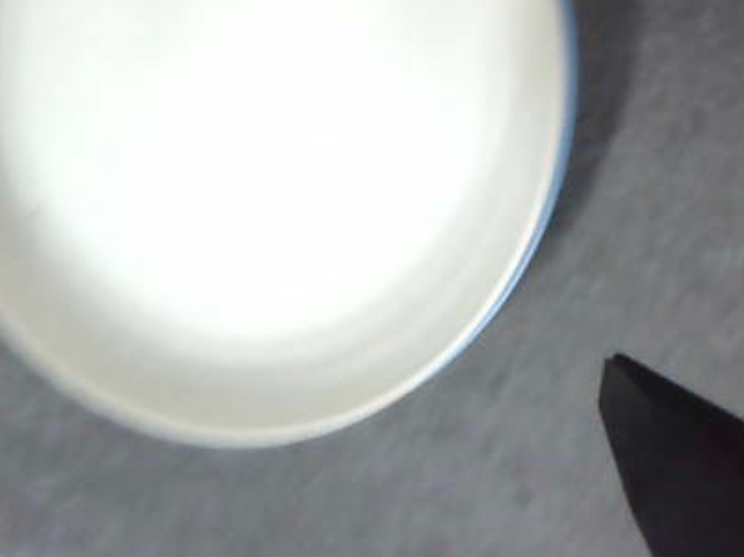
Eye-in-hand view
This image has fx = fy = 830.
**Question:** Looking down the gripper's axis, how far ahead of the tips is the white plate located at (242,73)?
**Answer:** Counting only the direction the gripper points, the white plate located at (242,73) is ahead of the jaw tips by 15.6 centimetres.

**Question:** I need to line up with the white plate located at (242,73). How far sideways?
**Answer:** For the fingers to line up with the white plate located at (242,73), the hand should shift 1.7 centimetres left.

